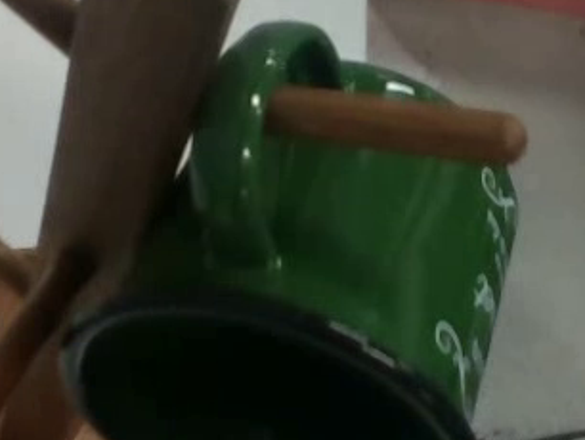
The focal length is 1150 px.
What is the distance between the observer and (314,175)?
0.230m

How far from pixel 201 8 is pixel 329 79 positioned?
5.9cm

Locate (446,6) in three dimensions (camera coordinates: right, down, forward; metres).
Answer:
(0.190, -0.264, 1.425)

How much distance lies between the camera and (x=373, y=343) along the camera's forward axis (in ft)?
0.707

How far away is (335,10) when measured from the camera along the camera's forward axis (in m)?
0.591

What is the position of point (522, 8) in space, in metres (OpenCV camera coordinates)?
(0.292, -0.268, 1.460)

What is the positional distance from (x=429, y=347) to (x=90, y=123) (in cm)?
7.9

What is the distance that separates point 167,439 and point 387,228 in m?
0.079

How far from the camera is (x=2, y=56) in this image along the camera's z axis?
0.517 metres

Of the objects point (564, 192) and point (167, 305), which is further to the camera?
point (564, 192)

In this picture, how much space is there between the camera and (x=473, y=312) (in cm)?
23.9

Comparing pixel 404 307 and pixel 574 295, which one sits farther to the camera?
pixel 574 295

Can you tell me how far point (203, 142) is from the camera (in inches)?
8.38

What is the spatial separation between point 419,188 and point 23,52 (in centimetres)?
32.5

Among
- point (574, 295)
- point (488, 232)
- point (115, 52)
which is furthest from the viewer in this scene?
point (574, 295)

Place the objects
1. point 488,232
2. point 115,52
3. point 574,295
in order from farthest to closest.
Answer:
point 574,295, point 488,232, point 115,52

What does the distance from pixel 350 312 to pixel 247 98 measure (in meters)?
0.045

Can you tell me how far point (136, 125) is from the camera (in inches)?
8.71

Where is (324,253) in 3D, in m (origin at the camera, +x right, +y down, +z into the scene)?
(0.006, 0.006, 0.222)

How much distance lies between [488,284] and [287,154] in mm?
55

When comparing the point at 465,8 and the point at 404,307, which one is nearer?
the point at 404,307

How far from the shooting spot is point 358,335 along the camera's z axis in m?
0.215

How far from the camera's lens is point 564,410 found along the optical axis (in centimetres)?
123.6
